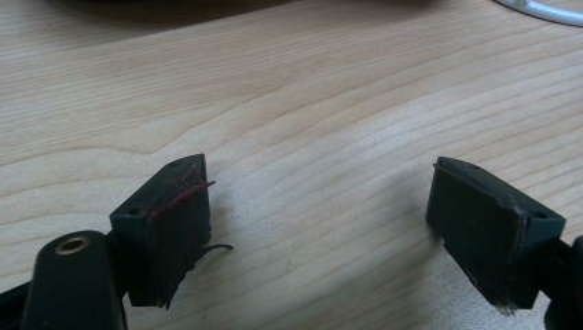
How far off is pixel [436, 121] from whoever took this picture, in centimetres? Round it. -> 12 cm.
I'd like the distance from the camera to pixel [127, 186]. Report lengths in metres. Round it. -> 0.11 m.
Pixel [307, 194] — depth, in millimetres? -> 106 mm.
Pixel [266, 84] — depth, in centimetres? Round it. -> 13 cm.
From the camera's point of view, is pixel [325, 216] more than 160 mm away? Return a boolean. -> False
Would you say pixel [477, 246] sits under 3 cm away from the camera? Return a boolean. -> False
